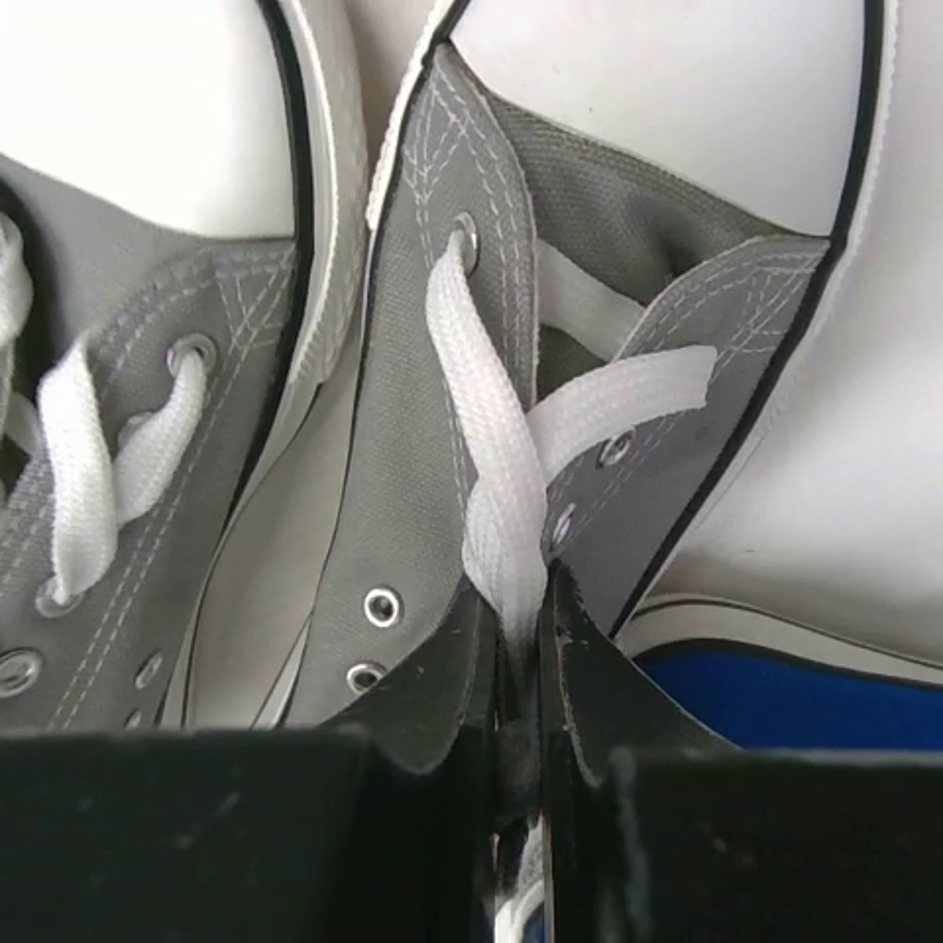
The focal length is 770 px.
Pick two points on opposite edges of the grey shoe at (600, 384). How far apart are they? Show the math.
True span ≈ 7.7 cm
Edges: (366, 347), (748, 408)
Apparent span = √((748 − 366)² + (408 − 347)²) = 387 px
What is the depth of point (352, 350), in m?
0.180
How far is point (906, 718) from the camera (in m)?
0.181
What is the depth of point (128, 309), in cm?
13.0
